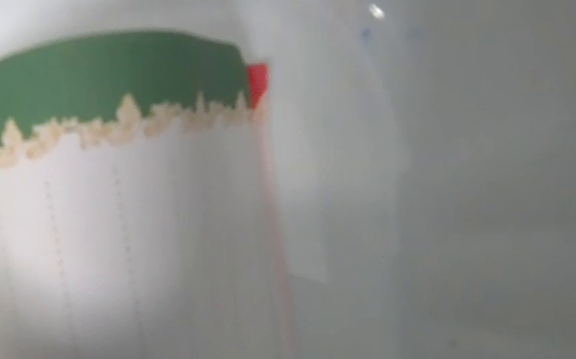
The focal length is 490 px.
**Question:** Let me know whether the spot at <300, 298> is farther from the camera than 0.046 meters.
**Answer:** yep

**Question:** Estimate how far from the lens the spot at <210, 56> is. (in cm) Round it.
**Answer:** 9 centimeters

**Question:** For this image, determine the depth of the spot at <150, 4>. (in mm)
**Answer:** 91 millimeters

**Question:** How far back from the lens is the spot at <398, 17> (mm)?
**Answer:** 106 millimeters

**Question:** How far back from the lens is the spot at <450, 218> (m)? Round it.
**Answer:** 0.11 meters

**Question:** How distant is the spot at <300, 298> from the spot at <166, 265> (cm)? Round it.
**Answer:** 3 centimeters

